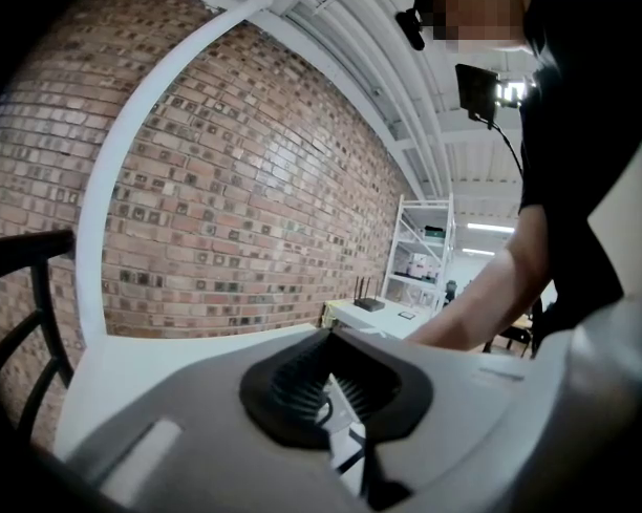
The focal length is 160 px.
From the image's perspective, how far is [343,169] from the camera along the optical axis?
1064 mm

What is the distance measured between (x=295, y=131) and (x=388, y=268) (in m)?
1.641

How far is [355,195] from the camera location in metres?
1.204

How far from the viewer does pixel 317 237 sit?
0.981 meters

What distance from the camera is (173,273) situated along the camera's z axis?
489 millimetres

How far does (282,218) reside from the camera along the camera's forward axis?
0.795 meters

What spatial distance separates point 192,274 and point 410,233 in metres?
2.273

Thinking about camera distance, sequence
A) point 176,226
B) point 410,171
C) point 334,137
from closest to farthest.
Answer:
point 176,226, point 334,137, point 410,171

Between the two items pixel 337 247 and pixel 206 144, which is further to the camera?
pixel 337 247

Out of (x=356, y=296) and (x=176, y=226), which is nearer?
(x=176, y=226)

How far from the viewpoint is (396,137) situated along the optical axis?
1.647 meters

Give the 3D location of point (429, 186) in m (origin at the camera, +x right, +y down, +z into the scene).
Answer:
(2.121, -1.360, 2.576)

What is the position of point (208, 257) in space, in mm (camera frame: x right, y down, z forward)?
(-470, 7, 579)

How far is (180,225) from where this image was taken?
487mm

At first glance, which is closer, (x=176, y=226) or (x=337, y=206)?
(x=176, y=226)

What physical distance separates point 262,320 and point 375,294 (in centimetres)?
130.6

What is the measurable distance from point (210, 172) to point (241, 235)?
304mm

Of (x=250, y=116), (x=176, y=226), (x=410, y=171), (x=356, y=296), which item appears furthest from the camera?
(x=410, y=171)

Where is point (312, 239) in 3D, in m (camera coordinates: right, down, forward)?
(-0.054, -0.102, 0.953)

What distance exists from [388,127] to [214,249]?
2283mm

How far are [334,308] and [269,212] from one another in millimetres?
768

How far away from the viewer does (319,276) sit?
3.416 feet

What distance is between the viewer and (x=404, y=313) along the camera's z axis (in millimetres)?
1264
